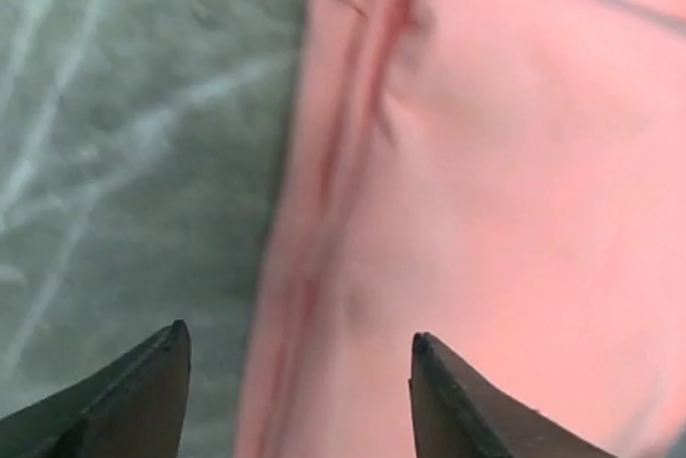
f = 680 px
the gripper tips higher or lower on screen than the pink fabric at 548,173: lower
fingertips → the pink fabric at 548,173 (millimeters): 120
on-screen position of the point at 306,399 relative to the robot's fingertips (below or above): below
